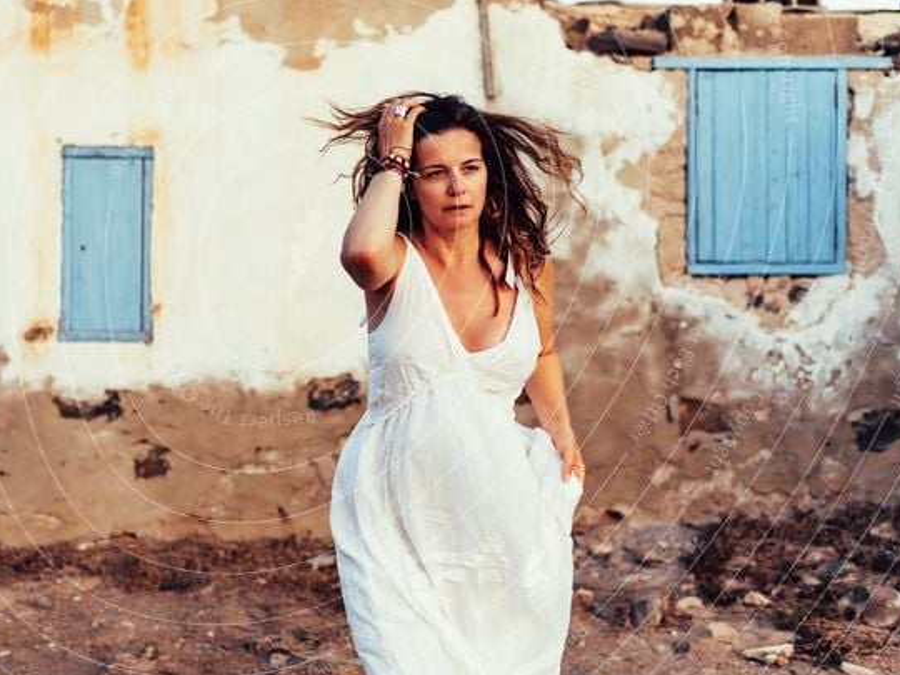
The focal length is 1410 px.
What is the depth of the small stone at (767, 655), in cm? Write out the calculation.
Edges: (742, 657), (794, 650)
Actual span ≈ 17.3 cm
Span in pixels = √((794 - 742)² + (657 - 650)²) = 52 px
Depth = focal length × actual span / span in pixels = 1410 × 17.3 / 52 = 469.1 cm
